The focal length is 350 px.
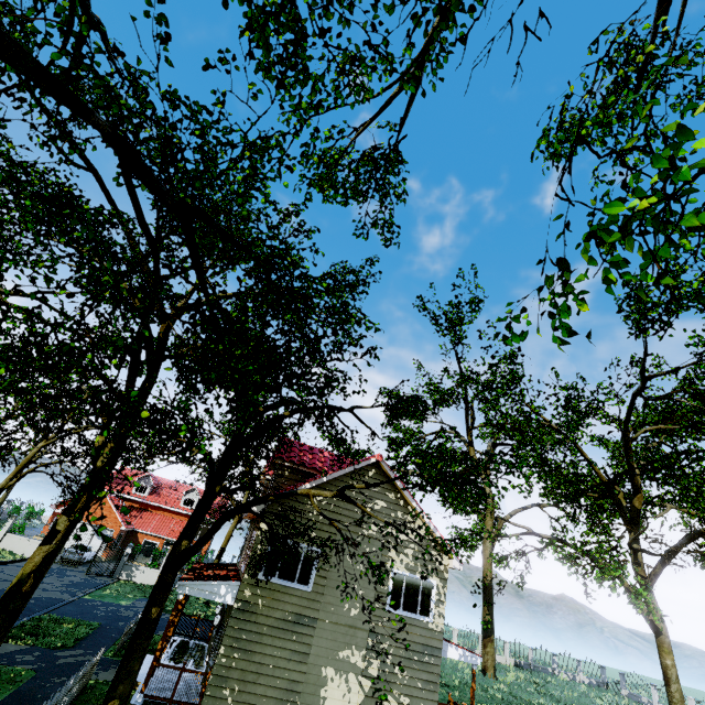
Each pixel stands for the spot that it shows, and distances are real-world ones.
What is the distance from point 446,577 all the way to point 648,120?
15963 mm

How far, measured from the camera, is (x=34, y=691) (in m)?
10.6

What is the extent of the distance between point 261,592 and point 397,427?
142ft

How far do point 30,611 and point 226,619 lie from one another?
12.5m

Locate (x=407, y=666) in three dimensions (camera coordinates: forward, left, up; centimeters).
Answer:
(1280, -198, -1142)

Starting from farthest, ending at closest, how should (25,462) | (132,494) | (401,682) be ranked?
1. (132,494)
2. (25,462)
3. (401,682)

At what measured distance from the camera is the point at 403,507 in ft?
50.1

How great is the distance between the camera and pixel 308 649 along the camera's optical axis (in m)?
12.1

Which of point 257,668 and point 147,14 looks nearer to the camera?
point 147,14

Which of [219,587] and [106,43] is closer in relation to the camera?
[106,43]

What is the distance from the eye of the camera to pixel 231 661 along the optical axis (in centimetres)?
1141

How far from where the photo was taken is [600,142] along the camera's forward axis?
12.0 meters

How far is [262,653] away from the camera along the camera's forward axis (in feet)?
38.5

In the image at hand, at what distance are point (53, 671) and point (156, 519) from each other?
3520cm

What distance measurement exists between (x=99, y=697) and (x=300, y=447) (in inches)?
391

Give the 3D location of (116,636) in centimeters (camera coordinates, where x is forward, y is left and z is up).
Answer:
(1672, 1121, -1345)

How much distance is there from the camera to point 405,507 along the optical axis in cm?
1529

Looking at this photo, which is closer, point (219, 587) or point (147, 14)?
point (147, 14)

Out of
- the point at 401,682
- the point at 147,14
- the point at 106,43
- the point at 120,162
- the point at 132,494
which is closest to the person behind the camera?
the point at 120,162

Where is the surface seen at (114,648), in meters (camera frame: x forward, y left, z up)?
(15.29, 10.34, -12.83)

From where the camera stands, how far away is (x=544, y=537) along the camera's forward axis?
21.8 meters

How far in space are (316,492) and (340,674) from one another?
822 cm

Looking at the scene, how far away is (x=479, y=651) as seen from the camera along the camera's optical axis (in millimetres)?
36031
